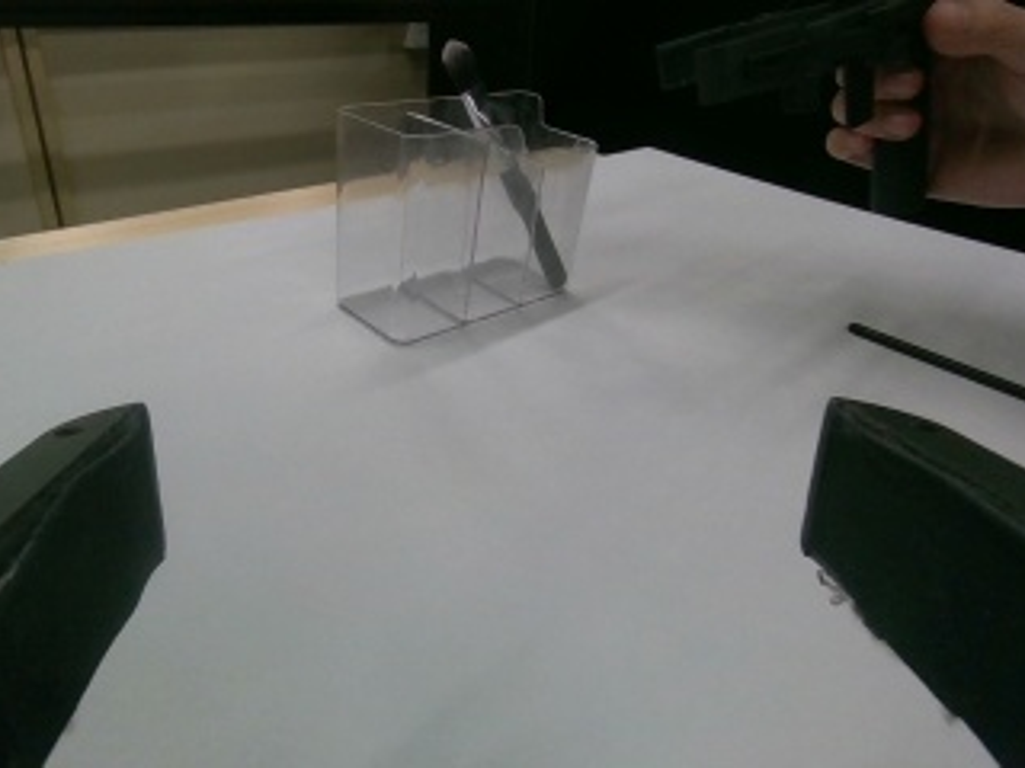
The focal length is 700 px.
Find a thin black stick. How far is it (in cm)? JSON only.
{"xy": [911, 350], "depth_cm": 36.5}
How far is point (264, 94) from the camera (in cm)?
155.3
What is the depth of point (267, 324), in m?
0.350
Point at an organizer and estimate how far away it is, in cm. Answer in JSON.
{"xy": [462, 193], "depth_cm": 31.4}
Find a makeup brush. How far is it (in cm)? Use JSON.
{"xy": [456, 59], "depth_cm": 35.2}
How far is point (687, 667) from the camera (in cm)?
19.8
